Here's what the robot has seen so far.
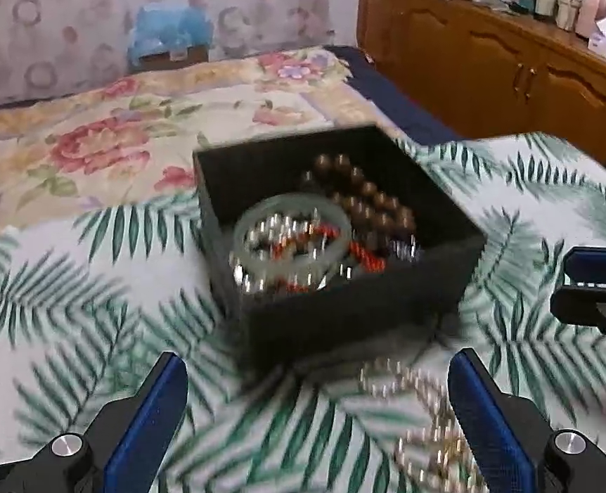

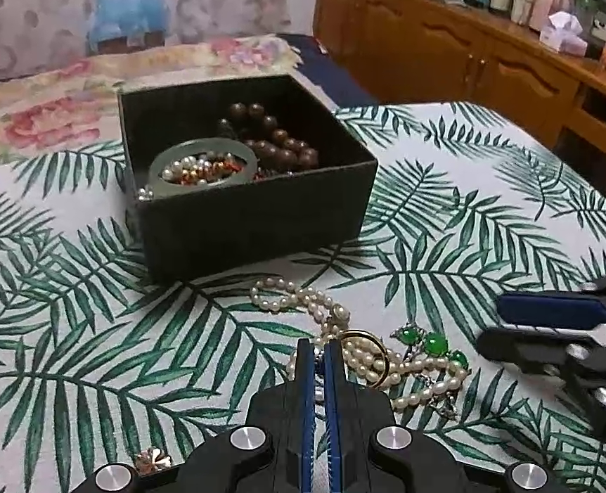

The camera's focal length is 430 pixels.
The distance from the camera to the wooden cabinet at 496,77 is 49.6 inches.
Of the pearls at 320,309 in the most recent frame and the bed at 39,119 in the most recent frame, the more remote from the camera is the bed.
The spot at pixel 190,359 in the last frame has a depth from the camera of 7.6 inches.
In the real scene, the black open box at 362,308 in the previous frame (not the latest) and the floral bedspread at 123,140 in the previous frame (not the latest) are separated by 37.0 inches, point to point.
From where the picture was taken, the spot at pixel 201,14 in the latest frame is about 72.0 inches away.
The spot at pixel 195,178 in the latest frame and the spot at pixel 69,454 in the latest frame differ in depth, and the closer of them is the spot at pixel 69,454 in the latest frame.
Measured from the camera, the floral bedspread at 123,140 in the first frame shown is 38.1 inches away.
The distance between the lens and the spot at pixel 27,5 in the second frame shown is 55.0 inches.
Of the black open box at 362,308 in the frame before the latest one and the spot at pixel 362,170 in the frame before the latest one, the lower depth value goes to the black open box at 362,308 in the frame before the latest one.
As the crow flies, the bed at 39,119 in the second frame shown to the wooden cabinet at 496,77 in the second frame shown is 54.2 inches.
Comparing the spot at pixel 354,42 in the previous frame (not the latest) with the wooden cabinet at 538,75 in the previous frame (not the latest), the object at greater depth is the spot at pixel 354,42 in the previous frame (not the latest).
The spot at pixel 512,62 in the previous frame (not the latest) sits 50.5 inches from the camera.
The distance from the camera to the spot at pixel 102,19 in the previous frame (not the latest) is 62.6 inches.
